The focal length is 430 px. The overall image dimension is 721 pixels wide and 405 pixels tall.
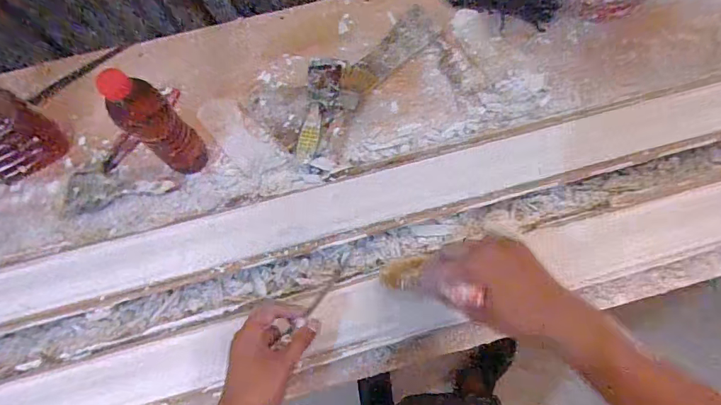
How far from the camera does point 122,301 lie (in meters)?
0.570

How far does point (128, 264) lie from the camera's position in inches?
22.36

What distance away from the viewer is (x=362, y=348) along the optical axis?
54.2 cm

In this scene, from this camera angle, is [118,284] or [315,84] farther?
[315,84]

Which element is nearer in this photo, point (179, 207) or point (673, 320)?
point (179, 207)

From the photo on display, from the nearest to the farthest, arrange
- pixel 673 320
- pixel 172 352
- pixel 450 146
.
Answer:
pixel 172 352 → pixel 450 146 → pixel 673 320

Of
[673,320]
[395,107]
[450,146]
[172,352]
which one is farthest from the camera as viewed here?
[673,320]

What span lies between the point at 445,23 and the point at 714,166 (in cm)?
46.0

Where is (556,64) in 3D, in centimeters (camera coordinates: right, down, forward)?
(32.0, -22.6, 69.6)

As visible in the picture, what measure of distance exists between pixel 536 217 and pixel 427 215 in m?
0.155

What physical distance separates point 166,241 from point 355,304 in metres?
0.260

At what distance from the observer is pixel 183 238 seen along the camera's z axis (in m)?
0.556

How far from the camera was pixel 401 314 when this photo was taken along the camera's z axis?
55.7 cm

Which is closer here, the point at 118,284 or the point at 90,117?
the point at 118,284

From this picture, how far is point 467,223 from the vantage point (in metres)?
0.602

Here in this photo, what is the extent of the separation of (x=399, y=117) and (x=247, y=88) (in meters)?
0.251

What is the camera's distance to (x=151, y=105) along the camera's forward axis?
0.502 m

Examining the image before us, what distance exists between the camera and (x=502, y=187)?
594 mm

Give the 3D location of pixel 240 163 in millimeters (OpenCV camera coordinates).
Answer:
(-187, -61, 662)

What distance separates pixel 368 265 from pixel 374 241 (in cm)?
3.5

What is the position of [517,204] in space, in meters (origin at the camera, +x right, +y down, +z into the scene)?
(0.226, 0.003, 0.615)

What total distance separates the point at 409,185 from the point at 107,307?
0.440 meters

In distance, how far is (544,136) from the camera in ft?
1.921
